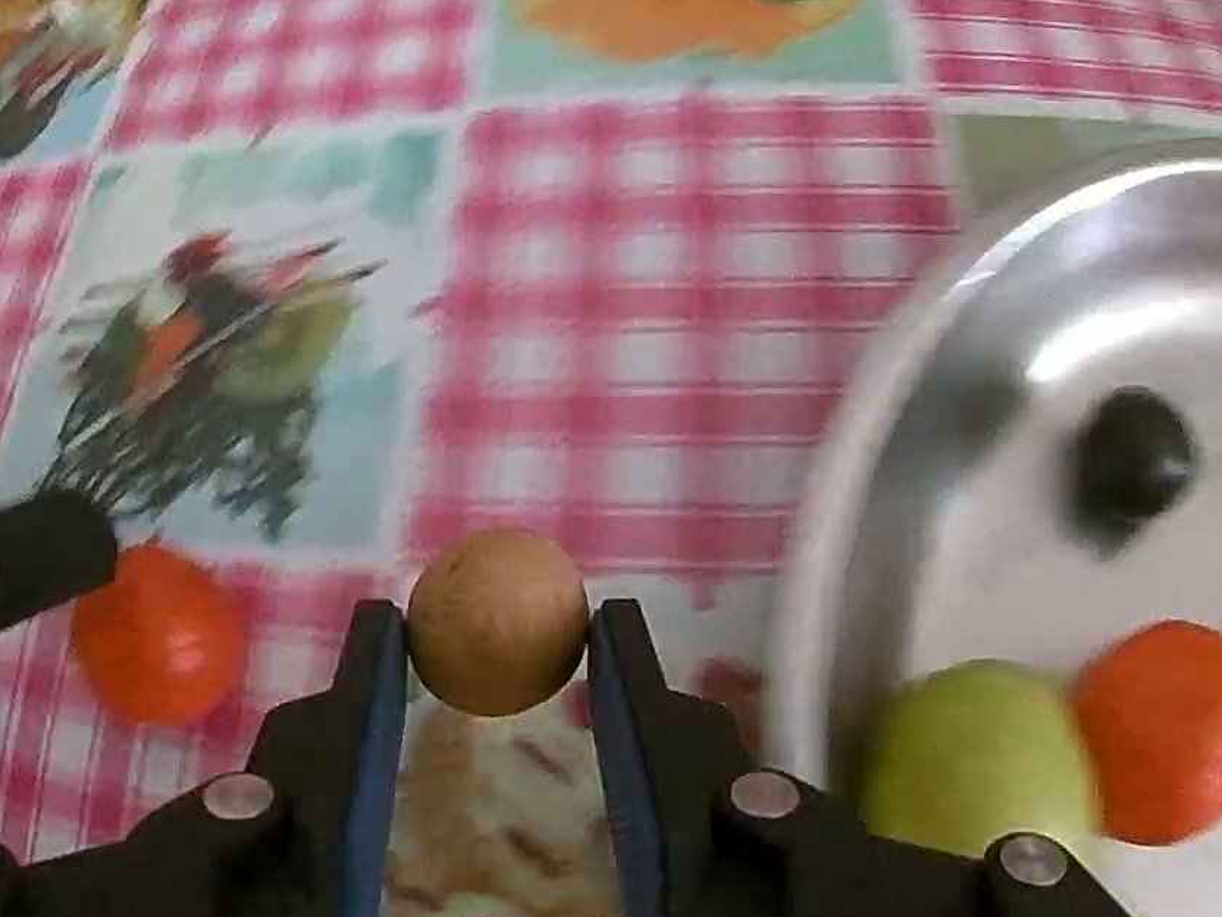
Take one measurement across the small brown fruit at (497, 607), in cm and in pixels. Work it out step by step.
True size ≈ 2.6 cm
Edges: (497, 528), (497, 716)
Size in the image = 716 − 528 = 188 px
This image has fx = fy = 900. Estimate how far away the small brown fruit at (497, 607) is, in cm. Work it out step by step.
Distance from the camera = focal length × true size / size in the image = 900 × 2.6 / 188 = 12.4 cm
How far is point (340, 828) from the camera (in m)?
0.07
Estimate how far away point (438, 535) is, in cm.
18.4
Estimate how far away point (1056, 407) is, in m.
0.16
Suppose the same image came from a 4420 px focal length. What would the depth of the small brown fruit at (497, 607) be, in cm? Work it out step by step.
Distance from the camera = focal length × true size / size in the image = 4420 × 2.6 / 188 = 61.1 cm
